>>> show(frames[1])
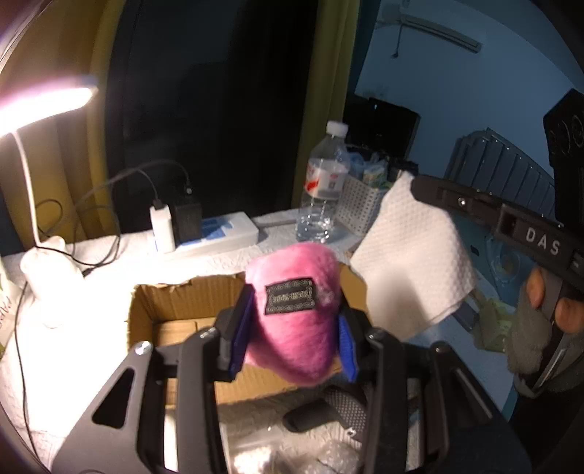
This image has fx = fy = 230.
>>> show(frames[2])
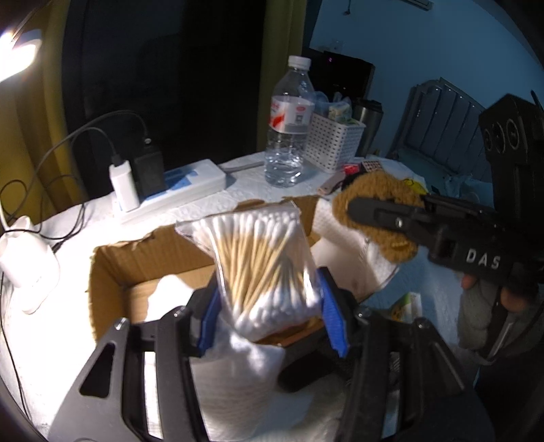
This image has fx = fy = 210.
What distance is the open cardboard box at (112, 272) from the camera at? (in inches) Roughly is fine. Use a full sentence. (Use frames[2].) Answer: The open cardboard box at (112, 272) sits 6 in from the camera.
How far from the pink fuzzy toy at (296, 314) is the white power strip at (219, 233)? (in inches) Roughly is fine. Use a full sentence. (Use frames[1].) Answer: The straight-line distance between the white power strip at (219, 233) and the pink fuzzy toy at (296, 314) is 12 in.
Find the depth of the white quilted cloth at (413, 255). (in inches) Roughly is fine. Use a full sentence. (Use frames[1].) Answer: The distance between the lens and the white quilted cloth at (413, 255) is 6 in.
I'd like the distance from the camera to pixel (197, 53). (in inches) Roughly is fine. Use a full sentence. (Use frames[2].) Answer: Relative to the camera, pixel (197, 53) sits at a depth of 21 in.
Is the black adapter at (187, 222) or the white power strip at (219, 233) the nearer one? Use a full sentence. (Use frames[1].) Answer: Between the black adapter at (187, 222) and the white power strip at (219, 233), the one closer to the camera is the black adapter.
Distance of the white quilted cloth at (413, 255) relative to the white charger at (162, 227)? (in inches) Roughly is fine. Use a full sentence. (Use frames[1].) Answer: The segment joining the white charger at (162, 227) and the white quilted cloth at (413, 255) has a length of 12 in.
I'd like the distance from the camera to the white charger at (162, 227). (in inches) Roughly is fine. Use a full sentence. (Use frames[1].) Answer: The white charger at (162, 227) sits 11 in from the camera.
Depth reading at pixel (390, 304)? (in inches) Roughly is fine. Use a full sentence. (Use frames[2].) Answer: In camera coordinates, pixel (390, 304) has a depth of 9 in.
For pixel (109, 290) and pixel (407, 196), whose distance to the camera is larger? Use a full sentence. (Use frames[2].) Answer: Of pixel (109, 290) and pixel (407, 196), the one farther from the camera is pixel (109, 290).
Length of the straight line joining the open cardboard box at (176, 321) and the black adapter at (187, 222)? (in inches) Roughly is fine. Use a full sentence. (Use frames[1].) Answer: In the real scene, the open cardboard box at (176, 321) and the black adapter at (187, 222) are separated by 6 in, point to point.
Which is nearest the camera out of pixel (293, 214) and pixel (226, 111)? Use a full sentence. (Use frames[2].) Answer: In the depth comparison of pixel (293, 214) and pixel (226, 111), the closer one is pixel (293, 214).
